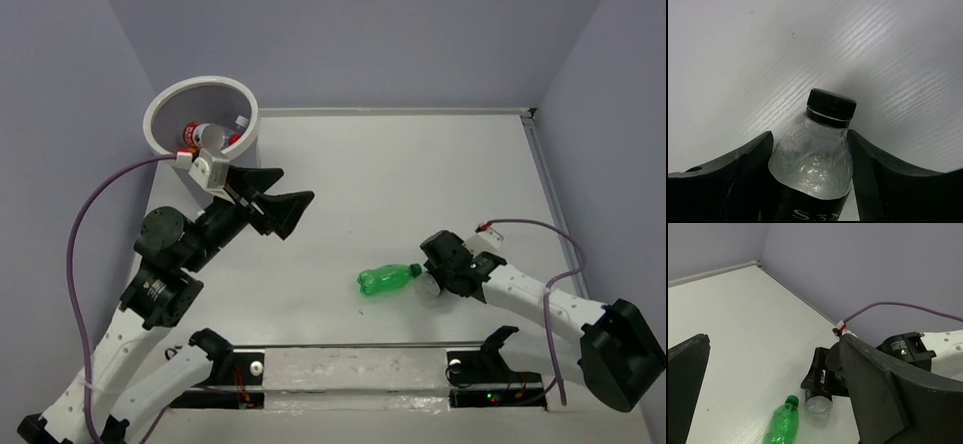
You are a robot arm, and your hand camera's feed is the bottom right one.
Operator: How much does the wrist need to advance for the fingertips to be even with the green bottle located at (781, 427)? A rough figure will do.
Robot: 3 cm.
